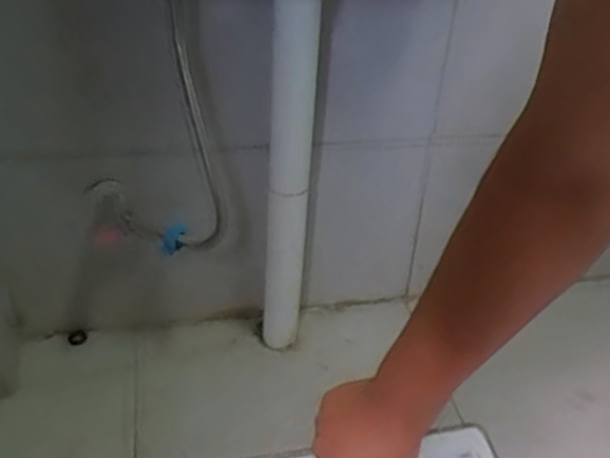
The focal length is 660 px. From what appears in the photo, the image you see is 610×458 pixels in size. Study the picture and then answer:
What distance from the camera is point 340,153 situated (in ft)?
2.784

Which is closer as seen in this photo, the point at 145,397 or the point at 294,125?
the point at 294,125

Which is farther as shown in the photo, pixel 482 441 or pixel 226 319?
pixel 226 319

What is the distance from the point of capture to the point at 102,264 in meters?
0.899

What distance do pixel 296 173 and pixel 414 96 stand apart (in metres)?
0.185

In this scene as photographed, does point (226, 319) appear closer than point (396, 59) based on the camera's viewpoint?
No

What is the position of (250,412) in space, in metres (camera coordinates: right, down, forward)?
(-0.069, 0.232, 0.850)

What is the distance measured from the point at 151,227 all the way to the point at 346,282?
318 mm

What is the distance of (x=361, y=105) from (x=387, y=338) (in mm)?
364

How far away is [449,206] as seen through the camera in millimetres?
946

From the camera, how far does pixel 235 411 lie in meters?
0.853

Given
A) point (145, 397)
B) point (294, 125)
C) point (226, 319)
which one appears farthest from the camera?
point (226, 319)

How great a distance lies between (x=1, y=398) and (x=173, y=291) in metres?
0.252

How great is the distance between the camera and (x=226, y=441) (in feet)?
2.674

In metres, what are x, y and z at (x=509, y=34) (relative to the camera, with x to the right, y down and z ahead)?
(0.257, -0.245, 0.819)

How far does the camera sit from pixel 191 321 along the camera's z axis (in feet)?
3.186

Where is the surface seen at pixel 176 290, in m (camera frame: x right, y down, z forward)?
(-0.180, 0.086, 0.940)

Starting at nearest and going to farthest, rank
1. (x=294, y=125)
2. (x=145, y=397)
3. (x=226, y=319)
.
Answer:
1. (x=294, y=125)
2. (x=145, y=397)
3. (x=226, y=319)

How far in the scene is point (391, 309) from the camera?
3.349ft

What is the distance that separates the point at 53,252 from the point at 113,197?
10.7cm

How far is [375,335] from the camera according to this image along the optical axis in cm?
98.4

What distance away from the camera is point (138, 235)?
2.709ft

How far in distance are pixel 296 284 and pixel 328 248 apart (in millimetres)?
90
